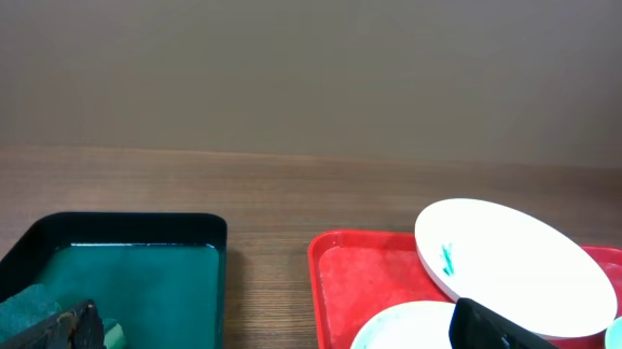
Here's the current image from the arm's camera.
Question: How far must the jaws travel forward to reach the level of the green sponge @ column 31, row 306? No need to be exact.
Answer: 0.11 m.

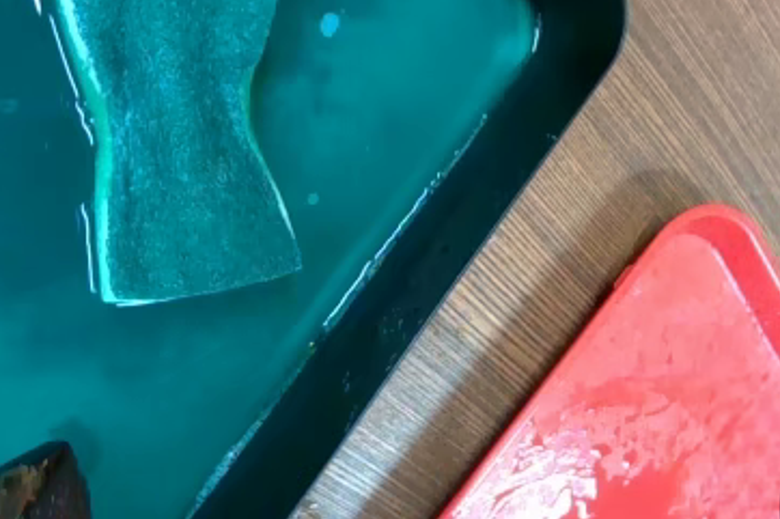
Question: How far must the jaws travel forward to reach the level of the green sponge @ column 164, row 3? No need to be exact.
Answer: 0.11 m.

